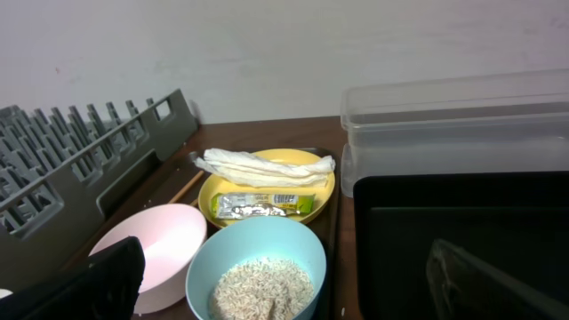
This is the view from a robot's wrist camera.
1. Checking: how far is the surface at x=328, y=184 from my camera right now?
391 mm
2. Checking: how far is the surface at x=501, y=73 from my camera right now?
504 mm
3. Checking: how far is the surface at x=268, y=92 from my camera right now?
607 mm
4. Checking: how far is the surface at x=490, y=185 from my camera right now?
312 mm
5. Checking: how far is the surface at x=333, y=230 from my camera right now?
323 mm
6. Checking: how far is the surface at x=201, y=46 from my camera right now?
587 mm
